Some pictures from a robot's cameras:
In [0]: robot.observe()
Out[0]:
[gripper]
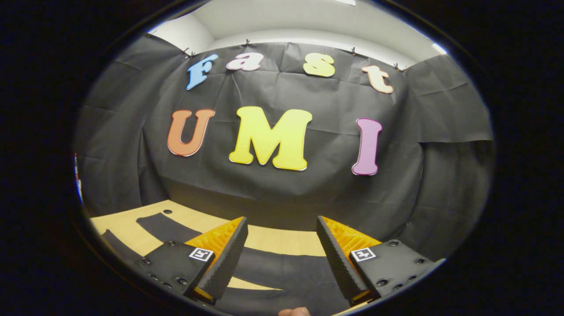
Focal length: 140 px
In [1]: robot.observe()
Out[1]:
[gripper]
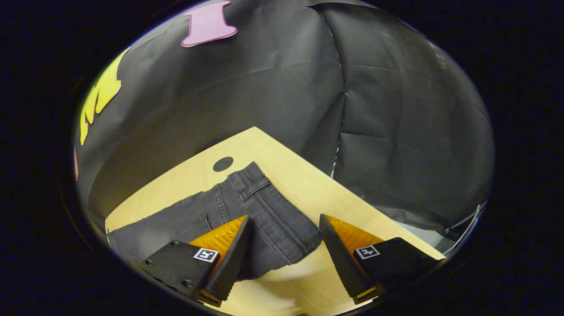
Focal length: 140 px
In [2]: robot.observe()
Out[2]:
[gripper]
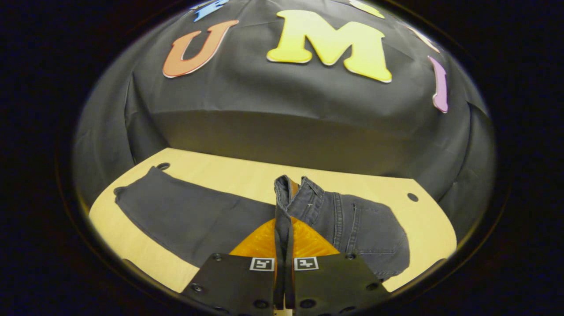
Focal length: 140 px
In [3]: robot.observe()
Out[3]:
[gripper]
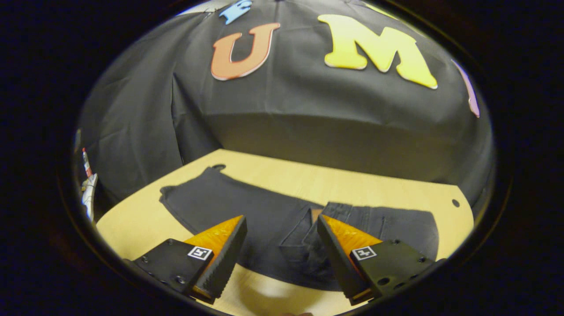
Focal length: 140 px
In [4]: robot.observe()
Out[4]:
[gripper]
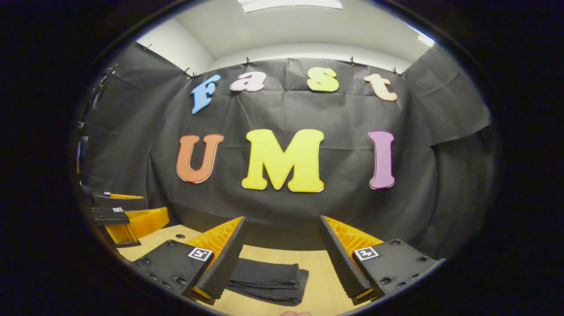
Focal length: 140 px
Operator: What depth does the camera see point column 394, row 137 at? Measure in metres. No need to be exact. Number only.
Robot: 0.56
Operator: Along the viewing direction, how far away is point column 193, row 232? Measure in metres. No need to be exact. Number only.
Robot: 0.60
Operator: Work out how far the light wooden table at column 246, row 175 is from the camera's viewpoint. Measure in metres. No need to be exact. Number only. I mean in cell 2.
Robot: 0.40
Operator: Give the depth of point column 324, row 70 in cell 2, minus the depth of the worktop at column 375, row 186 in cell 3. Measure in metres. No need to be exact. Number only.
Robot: -0.05
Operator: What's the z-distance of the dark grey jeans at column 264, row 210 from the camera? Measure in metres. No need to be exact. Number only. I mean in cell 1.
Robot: 0.18
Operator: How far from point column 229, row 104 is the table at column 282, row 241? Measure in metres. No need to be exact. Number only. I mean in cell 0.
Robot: 0.79
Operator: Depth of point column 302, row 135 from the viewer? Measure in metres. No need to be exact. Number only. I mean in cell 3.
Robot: 0.43
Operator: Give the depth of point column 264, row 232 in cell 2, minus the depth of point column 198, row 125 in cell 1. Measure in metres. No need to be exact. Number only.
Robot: -0.24
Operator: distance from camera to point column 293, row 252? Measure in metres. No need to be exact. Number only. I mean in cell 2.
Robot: 0.08
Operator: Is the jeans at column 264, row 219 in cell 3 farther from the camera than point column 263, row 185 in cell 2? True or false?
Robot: false
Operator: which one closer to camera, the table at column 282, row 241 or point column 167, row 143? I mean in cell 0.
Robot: table at column 282, row 241
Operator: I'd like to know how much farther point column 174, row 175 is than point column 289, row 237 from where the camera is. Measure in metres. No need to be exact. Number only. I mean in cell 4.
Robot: 0.09
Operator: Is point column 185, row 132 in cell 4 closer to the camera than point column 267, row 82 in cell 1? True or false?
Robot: false
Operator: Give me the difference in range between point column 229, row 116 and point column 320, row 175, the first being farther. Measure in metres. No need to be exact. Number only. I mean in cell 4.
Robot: 0.11
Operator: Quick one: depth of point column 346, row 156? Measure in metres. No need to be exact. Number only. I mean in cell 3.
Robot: 0.41
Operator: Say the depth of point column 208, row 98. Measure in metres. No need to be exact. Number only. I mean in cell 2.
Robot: 0.34
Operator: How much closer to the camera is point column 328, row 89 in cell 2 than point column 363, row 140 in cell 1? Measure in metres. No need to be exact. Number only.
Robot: 0.22
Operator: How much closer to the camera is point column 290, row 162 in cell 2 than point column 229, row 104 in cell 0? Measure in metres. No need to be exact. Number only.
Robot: 0.17
